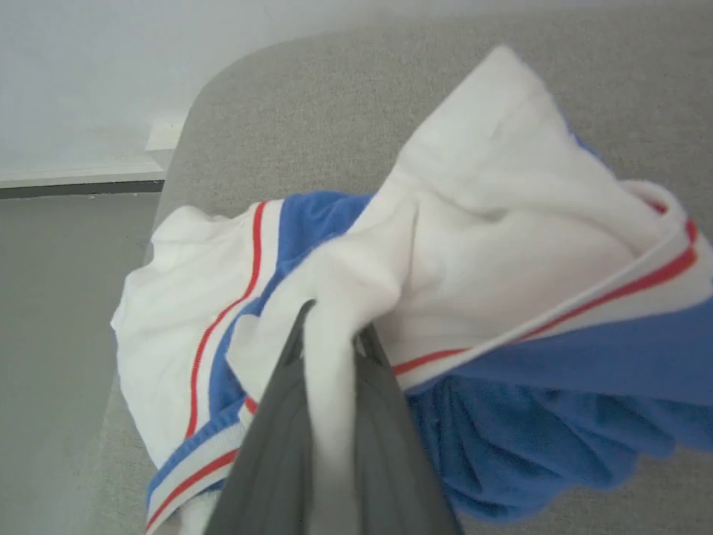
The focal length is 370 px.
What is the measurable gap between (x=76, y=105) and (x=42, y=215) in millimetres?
449

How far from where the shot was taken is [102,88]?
495 mm

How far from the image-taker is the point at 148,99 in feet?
1.686

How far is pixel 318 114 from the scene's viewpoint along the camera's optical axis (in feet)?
0.893

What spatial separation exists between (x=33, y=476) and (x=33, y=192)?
62.8 cm

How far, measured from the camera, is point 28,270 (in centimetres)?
76.8

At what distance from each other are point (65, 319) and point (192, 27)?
0.632 meters

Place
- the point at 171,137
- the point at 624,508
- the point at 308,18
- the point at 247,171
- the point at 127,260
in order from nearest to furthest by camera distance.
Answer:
the point at 624,508 → the point at 247,171 → the point at 308,18 → the point at 171,137 → the point at 127,260

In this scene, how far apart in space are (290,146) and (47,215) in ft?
2.907

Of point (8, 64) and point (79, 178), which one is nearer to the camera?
point (8, 64)

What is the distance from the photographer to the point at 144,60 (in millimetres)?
444

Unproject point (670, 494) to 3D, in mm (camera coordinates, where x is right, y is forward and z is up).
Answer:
(122, 141, -88)

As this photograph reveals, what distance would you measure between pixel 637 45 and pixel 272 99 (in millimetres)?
270

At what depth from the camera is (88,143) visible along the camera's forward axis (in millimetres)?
630

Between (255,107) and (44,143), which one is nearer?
(255,107)

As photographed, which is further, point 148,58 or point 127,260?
point 127,260

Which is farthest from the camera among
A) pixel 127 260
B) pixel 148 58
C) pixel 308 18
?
pixel 127 260

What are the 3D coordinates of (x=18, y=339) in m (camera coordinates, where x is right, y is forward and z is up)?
(-0.691, 0.703, -0.147)

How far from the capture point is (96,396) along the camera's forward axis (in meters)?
0.630

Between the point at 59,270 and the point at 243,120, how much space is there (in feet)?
2.397

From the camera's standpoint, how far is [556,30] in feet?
0.863

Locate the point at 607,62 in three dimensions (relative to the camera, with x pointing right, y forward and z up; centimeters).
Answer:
(16.9, 24.3, 13.8)

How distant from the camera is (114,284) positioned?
0.707 metres
